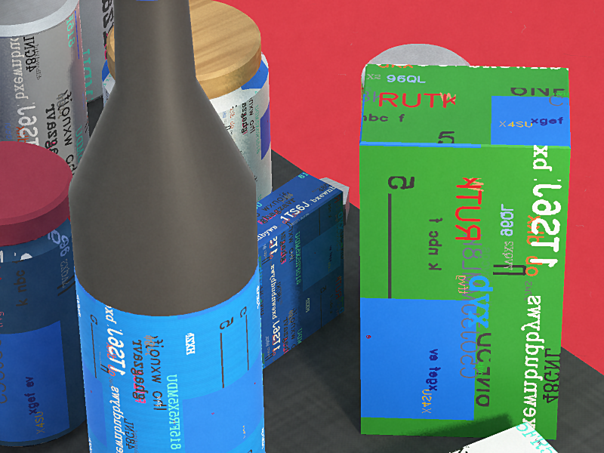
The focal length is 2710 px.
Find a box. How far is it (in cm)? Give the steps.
Position in the image: (462, 248)
Opposite edges: (459, 436), (466, 65)
Size in pixels = sqrt((466 - 459)^2 + (436 - 65)^2) = 371 px
Actual size ≈ 17.5 cm
Depth = focal length * actual size / size in pixels = 2710 * 17.5 / 371 = 127.8 cm
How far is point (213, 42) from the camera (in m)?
1.304
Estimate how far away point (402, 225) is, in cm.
118.3
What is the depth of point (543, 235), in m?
1.182
